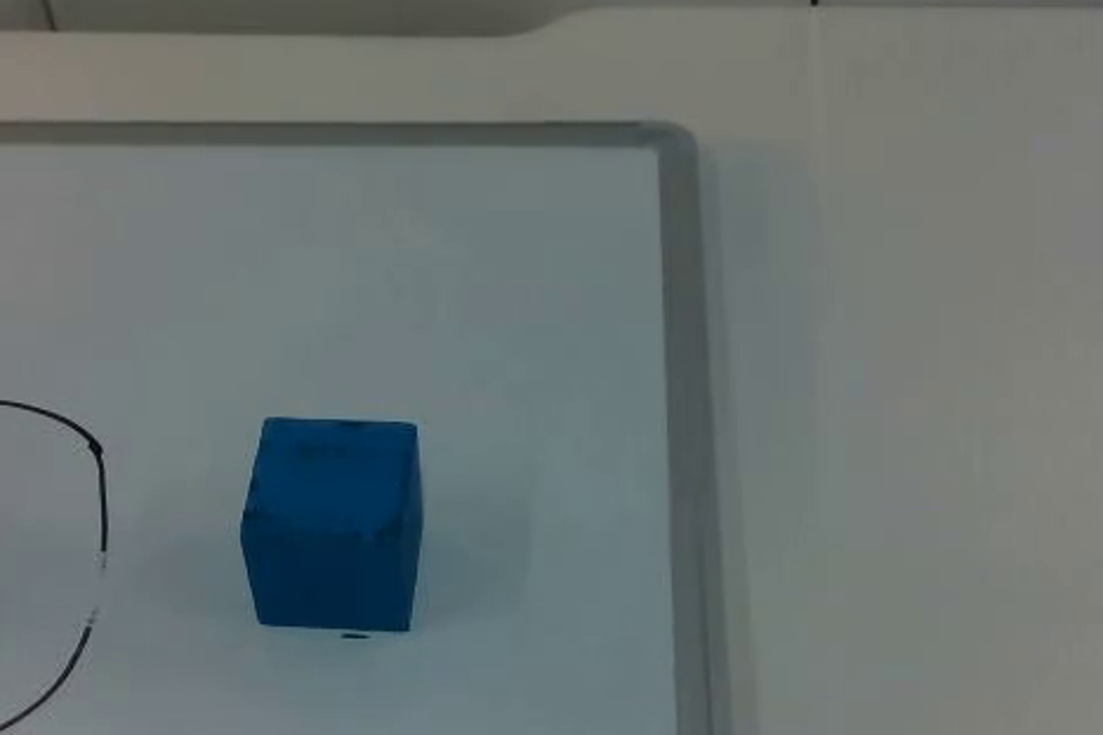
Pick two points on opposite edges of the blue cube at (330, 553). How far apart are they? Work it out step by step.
True span ≈ 6.8 cm
Opposite edges: (327, 627), (336, 420)
Apparent span = sqrt((336 - 327)^2 + (627 - 420)^2) = 207 px
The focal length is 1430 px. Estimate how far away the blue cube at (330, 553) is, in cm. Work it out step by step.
Depth = focal length * true span / apparent span = 1430 * 6.8 / 207 = 47.0 cm
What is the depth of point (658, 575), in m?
0.487
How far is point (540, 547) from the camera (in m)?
0.498
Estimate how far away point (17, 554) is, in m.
0.505
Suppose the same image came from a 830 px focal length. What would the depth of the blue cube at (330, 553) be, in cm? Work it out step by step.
Depth = focal length * true span / apparent span = 830 * 6.8 / 207 = 27.3 cm
